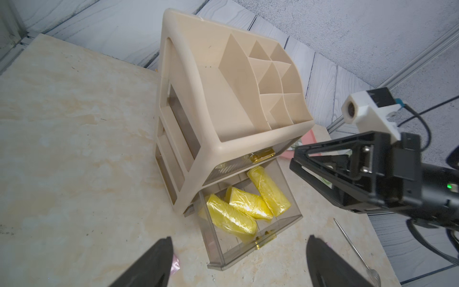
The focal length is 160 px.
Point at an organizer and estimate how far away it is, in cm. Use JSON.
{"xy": [233, 114], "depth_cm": 22.4}
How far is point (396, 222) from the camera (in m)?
0.615
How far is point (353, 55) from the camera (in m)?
0.581
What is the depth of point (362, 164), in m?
0.164
